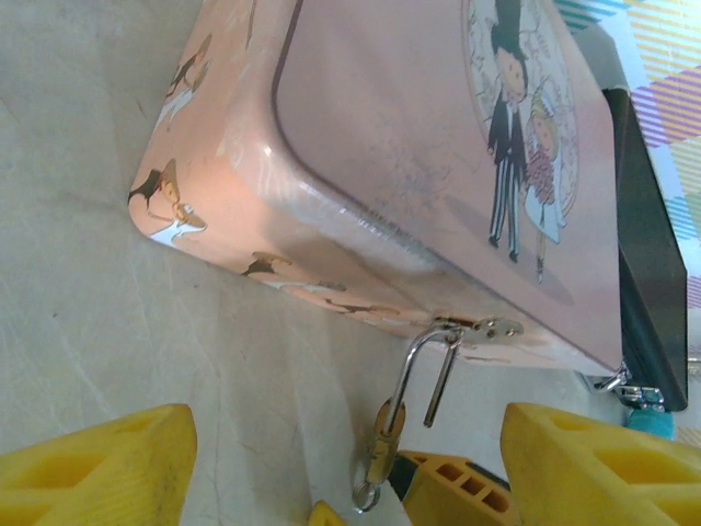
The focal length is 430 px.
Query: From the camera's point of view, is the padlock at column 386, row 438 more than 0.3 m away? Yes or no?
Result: No.
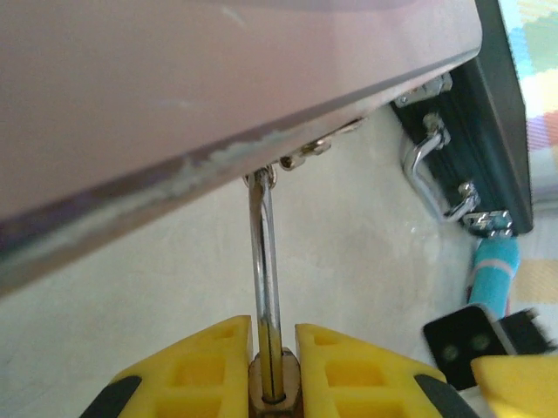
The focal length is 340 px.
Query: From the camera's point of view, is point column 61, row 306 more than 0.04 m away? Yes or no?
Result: Yes.
